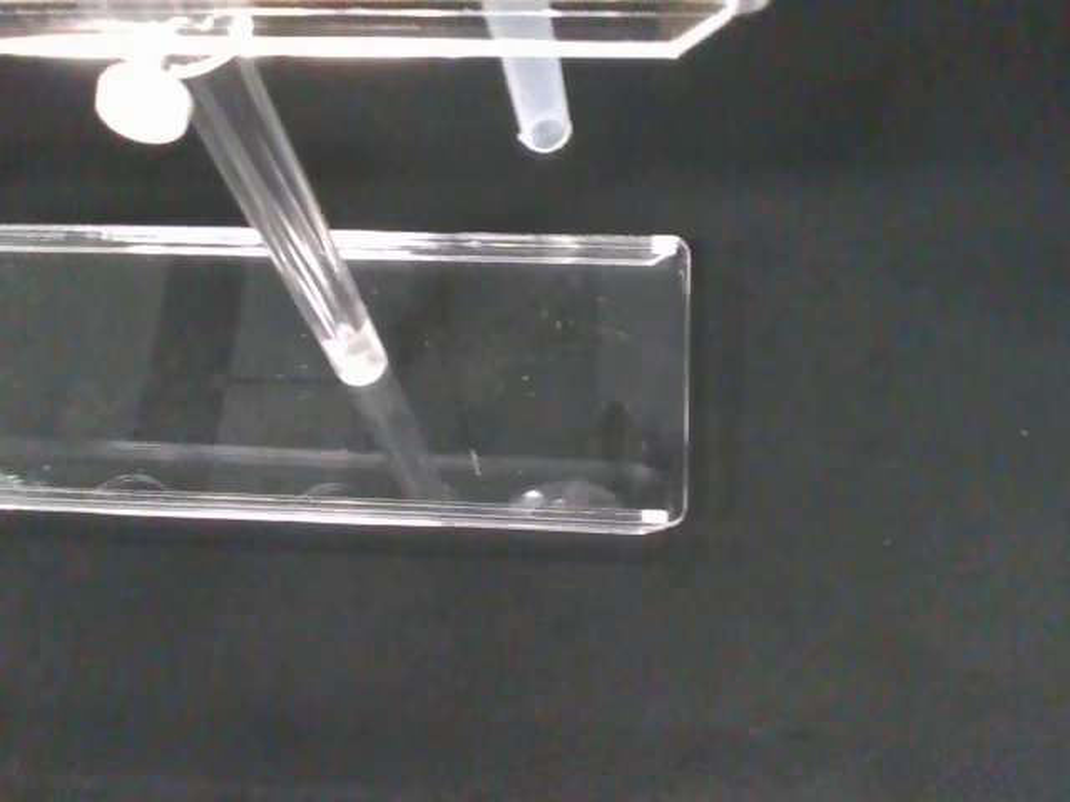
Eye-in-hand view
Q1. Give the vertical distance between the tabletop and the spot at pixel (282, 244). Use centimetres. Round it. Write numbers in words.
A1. Eight centimetres.

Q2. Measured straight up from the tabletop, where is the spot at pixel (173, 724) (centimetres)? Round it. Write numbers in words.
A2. Zero centimetres.

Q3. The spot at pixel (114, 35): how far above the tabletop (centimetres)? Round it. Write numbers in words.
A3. Eighteen centimetres.

